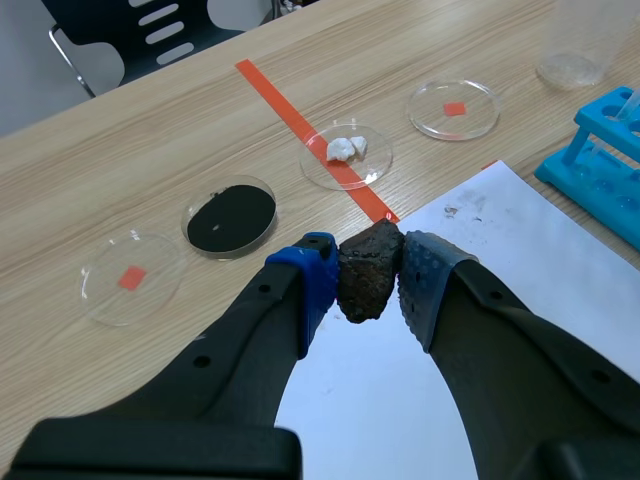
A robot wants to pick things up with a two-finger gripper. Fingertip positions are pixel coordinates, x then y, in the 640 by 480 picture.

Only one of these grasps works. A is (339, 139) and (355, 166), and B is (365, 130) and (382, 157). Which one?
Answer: A

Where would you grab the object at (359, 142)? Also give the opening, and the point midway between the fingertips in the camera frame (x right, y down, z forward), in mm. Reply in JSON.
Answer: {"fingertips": [[334, 131], [362, 175]], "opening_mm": 67, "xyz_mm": [24, -92, 380]}

